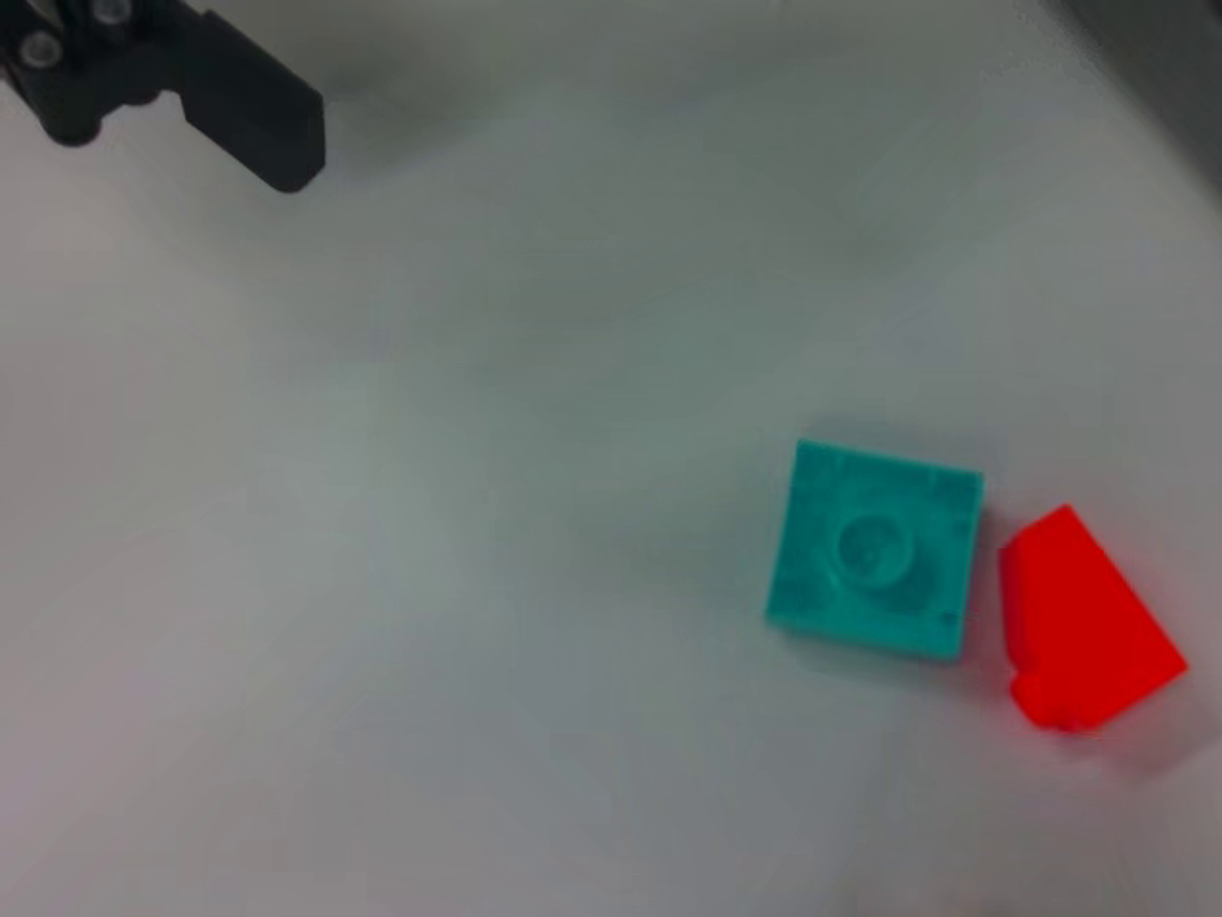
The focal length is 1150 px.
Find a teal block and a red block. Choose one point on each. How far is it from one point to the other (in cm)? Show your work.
Teal block: pixel (877, 547), depth ≈ 20.3 cm
Red block: pixel (1087, 619), depth ≈ 19.0 cm
Difference in the image plane ≈ 3.3 cm
Depth difference = 20.3 − 19.0 = 1.3 cm
Distance = √(difference in the image plane² + depth difference²) = √(3.3² + 1.3²) = 3.5 cm
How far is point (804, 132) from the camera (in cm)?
23.2
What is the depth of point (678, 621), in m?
0.207
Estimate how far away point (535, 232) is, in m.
0.230
